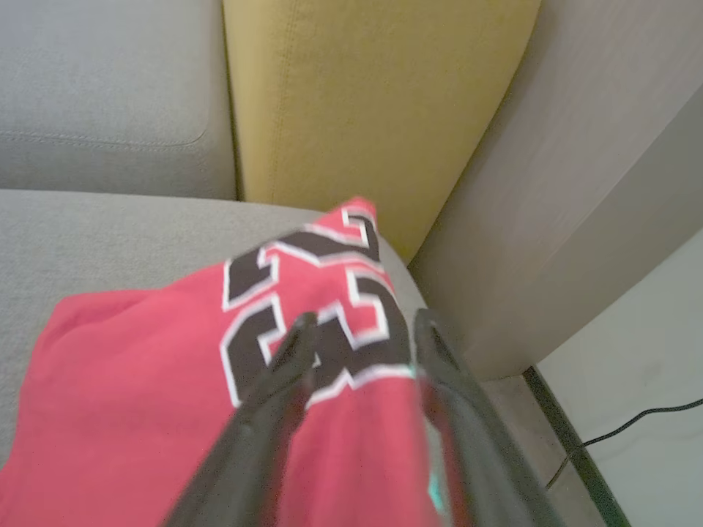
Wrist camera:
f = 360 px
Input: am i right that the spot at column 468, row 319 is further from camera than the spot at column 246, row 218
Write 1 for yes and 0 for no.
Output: 1
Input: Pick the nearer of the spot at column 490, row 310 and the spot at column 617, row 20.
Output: spot at column 617, row 20
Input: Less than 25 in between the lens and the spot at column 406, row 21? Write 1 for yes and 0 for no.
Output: 1
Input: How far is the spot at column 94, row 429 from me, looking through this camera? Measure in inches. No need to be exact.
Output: 6
